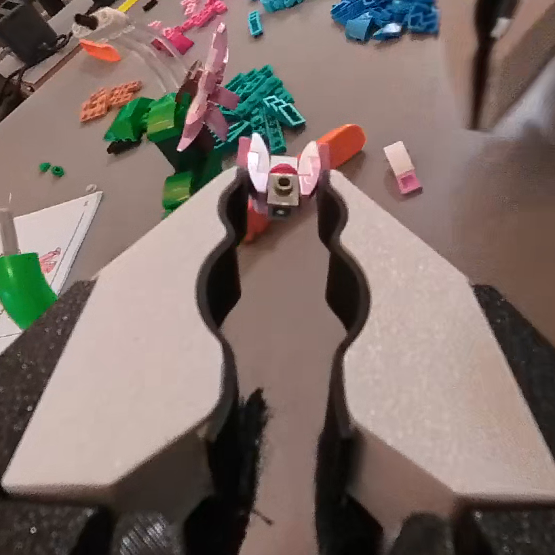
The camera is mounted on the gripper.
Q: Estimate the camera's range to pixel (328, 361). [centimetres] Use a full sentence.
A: Relative to the camera, pixel (328, 361) sits at a depth of 18.8cm.
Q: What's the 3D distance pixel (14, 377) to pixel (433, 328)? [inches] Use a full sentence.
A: The direct distance between pixel (14, 377) and pixel (433, 328) works out to 2.5in.
